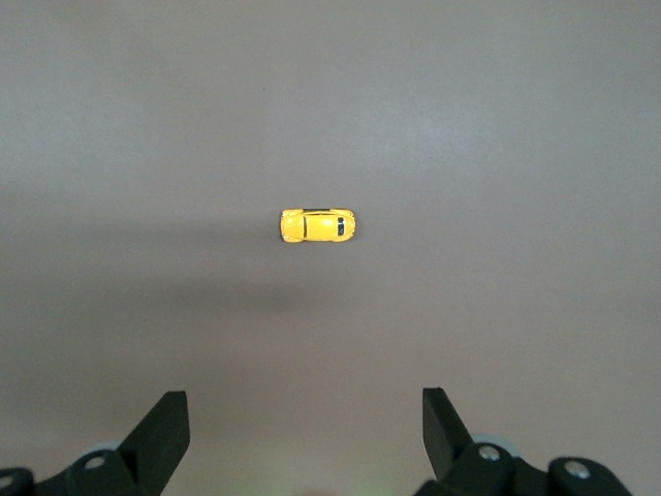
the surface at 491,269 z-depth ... 59cm
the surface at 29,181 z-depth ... 58cm
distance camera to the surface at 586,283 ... 58cm
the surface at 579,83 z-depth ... 53cm
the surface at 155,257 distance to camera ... 60cm
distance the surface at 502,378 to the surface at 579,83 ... 44cm
